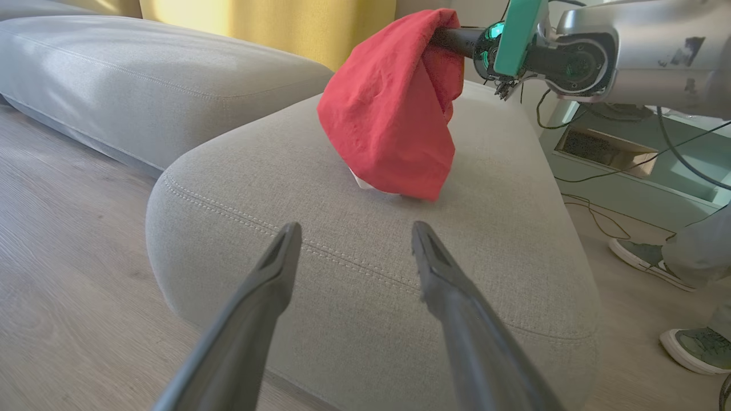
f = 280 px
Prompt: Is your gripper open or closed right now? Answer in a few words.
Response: It is open.

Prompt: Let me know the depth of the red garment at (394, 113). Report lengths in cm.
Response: The distance from the camera to the red garment at (394, 113) is 25.7 cm.

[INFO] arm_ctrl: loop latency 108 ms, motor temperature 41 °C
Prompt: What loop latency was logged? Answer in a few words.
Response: 108 ms

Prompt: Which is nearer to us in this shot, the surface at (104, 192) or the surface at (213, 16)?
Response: Of the two, the surface at (104, 192) and the surface at (213, 16), the one nearest the camera is the surface at (104, 192).

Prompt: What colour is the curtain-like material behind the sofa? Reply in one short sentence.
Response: It is yellow.

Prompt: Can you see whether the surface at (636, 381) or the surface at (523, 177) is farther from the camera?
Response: In terms of distance to the camera, between the surface at (636, 381) and the surface at (523, 177) the larger belongs to the surface at (636, 381).

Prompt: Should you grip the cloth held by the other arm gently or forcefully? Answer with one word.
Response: Gently

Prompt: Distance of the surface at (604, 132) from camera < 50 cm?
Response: No

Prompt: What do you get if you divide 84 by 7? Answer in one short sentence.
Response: 84 divided by 7 is 12.

